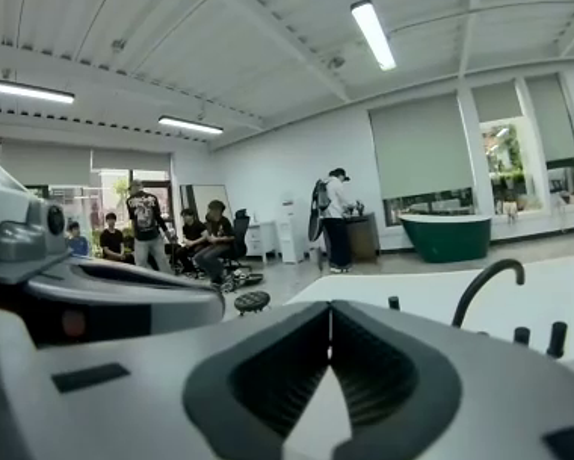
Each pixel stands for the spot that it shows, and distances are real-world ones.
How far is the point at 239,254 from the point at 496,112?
479.0cm

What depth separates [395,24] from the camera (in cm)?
167.8

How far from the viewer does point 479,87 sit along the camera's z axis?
2.31 meters

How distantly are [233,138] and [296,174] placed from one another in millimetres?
1805

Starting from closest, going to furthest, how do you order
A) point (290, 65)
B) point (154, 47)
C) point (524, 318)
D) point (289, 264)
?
point (524, 318) → point (154, 47) → point (290, 65) → point (289, 264)

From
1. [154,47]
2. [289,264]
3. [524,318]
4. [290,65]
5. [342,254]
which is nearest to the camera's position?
[524,318]

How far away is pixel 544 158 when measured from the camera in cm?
195.0

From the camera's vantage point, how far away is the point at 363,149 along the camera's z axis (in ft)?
11.79

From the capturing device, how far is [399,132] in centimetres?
324.0

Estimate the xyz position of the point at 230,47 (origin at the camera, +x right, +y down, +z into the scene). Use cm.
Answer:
(-72.8, -197.8, 207.1)

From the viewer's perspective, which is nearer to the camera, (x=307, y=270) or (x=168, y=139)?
(x=307, y=270)

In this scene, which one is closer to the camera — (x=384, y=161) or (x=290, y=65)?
(x=290, y=65)

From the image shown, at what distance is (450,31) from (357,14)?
5.042 feet

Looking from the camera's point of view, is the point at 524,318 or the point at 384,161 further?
the point at 384,161

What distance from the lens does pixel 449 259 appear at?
253.5cm

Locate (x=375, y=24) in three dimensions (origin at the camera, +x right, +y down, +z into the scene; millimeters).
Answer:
(704, -1767, 1380)

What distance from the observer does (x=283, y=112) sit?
4036mm

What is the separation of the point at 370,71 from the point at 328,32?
45.98 inches

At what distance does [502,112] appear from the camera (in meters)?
2.22

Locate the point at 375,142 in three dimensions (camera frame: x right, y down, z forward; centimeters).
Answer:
(149.9, -147.8, 350.3)

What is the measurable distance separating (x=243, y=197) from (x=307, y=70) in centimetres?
319.1

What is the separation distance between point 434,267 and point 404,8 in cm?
308.8

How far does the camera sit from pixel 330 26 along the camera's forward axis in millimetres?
1781
